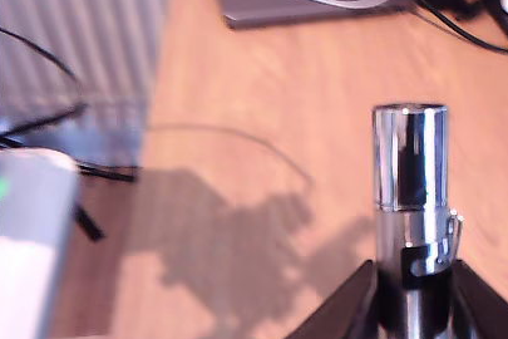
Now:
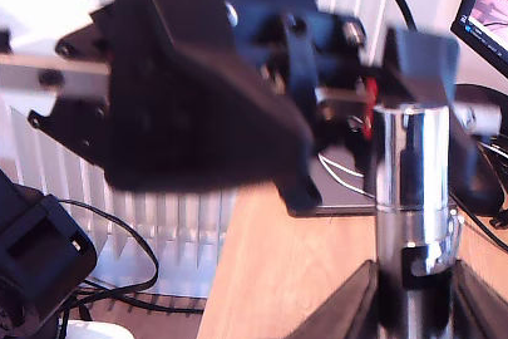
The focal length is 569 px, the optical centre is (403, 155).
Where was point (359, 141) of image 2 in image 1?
moved
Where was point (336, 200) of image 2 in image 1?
[279, 8]
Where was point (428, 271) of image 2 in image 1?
moved
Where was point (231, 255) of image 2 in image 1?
[168, 74]
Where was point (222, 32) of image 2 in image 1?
out of view
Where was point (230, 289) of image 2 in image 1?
[171, 106]
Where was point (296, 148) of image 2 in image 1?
moved
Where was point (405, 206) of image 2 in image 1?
moved
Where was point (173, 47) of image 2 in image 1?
out of view
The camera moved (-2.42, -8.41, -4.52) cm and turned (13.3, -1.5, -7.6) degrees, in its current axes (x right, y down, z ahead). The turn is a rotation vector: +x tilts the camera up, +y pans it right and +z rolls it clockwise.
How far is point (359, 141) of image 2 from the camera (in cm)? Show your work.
Match in image 1: it moved, so can't triangulate
Estimated depth ≈ 21.2 cm
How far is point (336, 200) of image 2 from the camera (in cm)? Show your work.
Match in image 1: (279, 8)
Lens distortion: small
Corrected for the turn = (279, 8) rotated by (-13.3, 1.5, 7.6) degrees = (310, 130)
Disparity in y = 130 - 200 = -70 px
Pixels from centre = 130 - 155 = -25 px
Depth = (focal length × move down - pixels from centre × move ahead) / disparity = (569 × (-8.41) - (-25) × (-4.52)) / (-70) = (-4785.29 - 113) / (-70) = -4898.29 / (-70) = 70.0 cm
